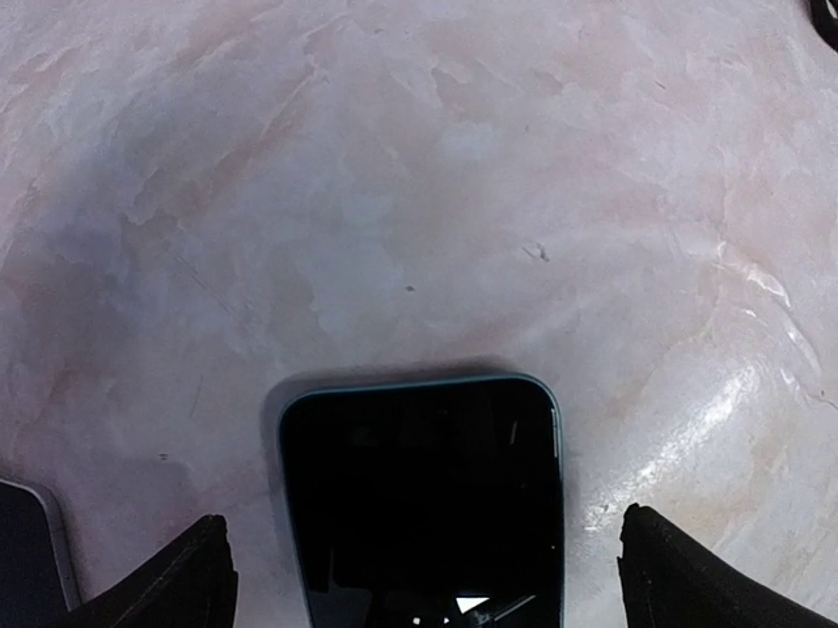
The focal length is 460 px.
The axial distance from the jaws to the phone seen at (423, 487) is 2 cm.
